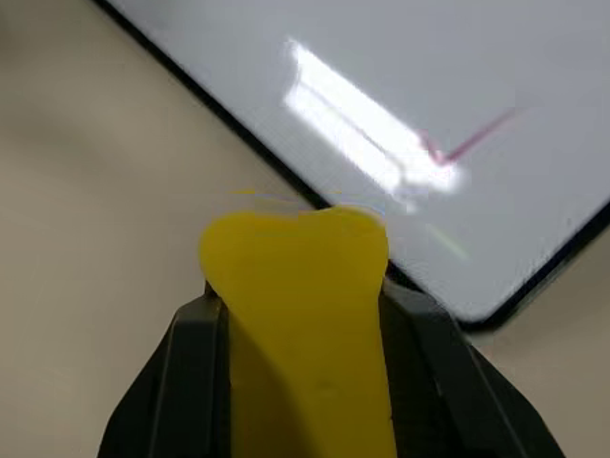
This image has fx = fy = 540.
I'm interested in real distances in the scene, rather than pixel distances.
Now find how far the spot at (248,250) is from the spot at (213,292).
Best guess: 0.010 meters.
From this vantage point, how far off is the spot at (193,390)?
Somewhere near 0.065 meters.
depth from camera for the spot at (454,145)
Maybe 0.163 meters.
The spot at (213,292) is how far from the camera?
0.095 meters, roughly.
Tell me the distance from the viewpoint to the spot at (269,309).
The camera is 0.090 meters from the spot at (269,309).
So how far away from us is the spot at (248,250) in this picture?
Maybe 0.095 meters.
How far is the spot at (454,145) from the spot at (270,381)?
Around 0.104 meters, point to point.
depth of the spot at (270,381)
About 0.085 meters from the camera.
